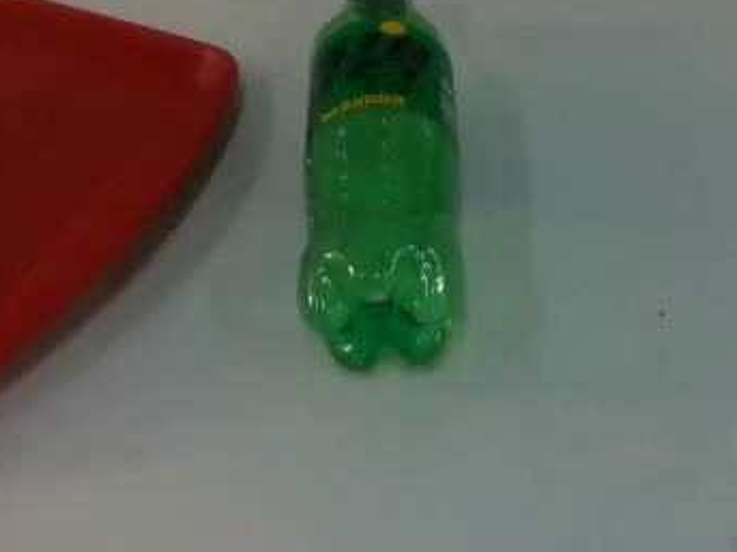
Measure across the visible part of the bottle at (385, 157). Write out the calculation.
Physical size: about 6.0 cm
Endpoints: (306, 157), (456, 157)
Size in pixels = 456 - 306 = 150 px
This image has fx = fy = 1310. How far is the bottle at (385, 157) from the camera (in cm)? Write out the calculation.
Distance from the camera = focal length * physical size / size in pixels = 1310 * 6.0 / 150 = 52.4 cm
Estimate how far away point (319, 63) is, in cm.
57.2
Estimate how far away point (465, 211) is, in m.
0.57
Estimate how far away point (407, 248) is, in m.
0.48
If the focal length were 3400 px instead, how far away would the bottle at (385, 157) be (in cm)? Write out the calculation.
Distance from the camera = focal length * physical size / size in pixels = 3400 * 6.0 / 150 = 136.0 cm
